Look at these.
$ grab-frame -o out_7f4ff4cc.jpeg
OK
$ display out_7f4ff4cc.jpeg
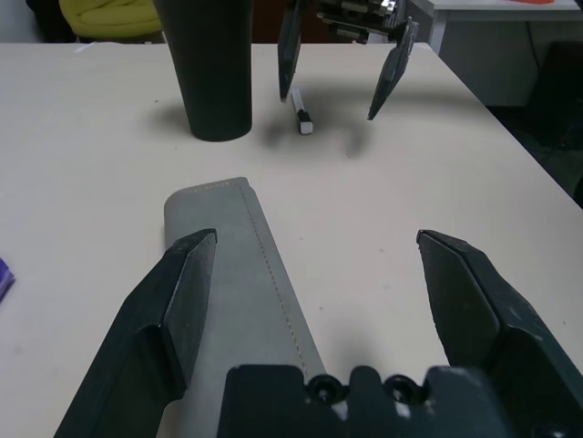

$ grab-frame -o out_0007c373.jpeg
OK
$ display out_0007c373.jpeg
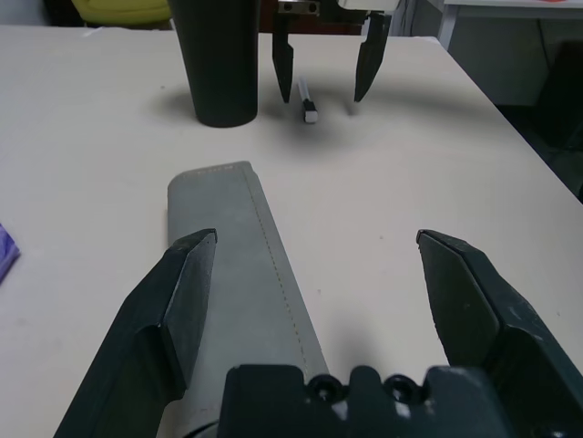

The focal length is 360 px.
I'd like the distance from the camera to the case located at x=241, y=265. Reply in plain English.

The z-distance from the camera to the case located at x=241, y=265 is 167 mm.

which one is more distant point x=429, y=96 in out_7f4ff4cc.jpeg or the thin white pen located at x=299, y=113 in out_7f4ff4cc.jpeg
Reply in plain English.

Between the thin white pen located at x=299, y=113 in out_7f4ff4cc.jpeg and point x=429, y=96 in out_7f4ff4cc.jpeg, the one that lies farther from the camera is point x=429, y=96 in out_7f4ff4cc.jpeg.

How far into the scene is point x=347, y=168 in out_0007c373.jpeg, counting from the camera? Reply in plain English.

The distance between the camera and point x=347, y=168 in out_0007c373.jpeg comes out to 284 mm.

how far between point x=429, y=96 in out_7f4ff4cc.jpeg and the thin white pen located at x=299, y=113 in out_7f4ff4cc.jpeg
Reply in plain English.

The direct distance between point x=429, y=96 in out_7f4ff4cc.jpeg and the thin white pen located at x=299, y=113 in out_7f4ff4cc.jpeg works out to 168 mm.

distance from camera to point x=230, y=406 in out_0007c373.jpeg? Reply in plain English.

From the lens, point x=230, y=406 in out_0007c373.jpeg is about 56 mm away.

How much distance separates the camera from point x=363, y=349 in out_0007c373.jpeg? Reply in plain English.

Point x=363, y=349 in out_0007c373.jpeg sits 164 mm from the camera.

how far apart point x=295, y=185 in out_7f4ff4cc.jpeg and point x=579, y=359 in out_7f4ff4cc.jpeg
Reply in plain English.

Measured in 3D, the distance from point x=295, y=185 in out_7f4ff4cc.jpeg to point x=579, y=359 in out_7f4ff4cc.jpeg is 193 mm.

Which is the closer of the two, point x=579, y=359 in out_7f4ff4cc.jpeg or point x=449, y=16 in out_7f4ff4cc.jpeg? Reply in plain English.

Between point x=579, y=359 in out_7f4ff4cc.jpeg and point x=449, y=16 in out_7f4ff4cc.jpeg, the one closer to the camera is point x=579, y=359 in out_7f4ff4cc.jpeg.

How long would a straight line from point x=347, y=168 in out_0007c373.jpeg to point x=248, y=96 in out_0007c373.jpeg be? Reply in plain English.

As the crow flies, point x=347, y=168 in out_0007c373.jpeg to point x=248, y=96 in out_0007c373.jpeg is 119 mm.

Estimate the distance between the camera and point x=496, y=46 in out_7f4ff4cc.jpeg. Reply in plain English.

Looking through the camera, point x=496, y=46 in out_7f4ff4cc.jpeg is about 1881 mm away.

